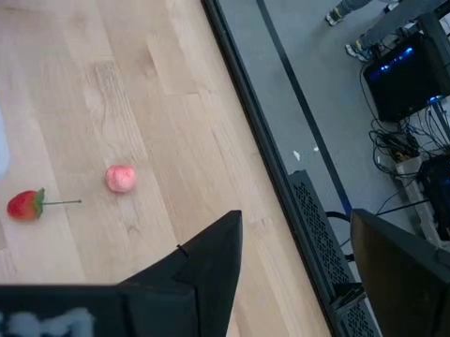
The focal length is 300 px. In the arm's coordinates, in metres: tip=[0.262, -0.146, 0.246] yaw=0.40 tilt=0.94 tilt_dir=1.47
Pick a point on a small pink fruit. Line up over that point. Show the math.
Small pink fruit: pixel (120, 176)
Spot straight below the gripper: (137, 277)
Offset right in the picture ≈ -0.038 m
Offset up in the picture ≈ 0.094 m
Picture right, in the arm's axes = (cos(yaw), sin(yaw)) = (cos(0.40), sin(0.40)) = (0.921, 0.389)
Picture up, in the arm's axes = (-sin(yaw), cos(yaw)) = (-0.389, 0.921)
Move = offset right × picture right + offset up × picture up = -0.038 × (0.921, 0.389) + 0.094 × (-0.389, 0.921) = (-0.072, 0.072) m
New position = tip + move = (0.262, -0.146) + (-0.072, 0.072) = (0.190, -0.074) m
Length of the move = √((-0.072)² + 0.072²) = 0.102 m
Lined up before the move (within 0.02 m)? 0.102 ≥ 0.02, so no
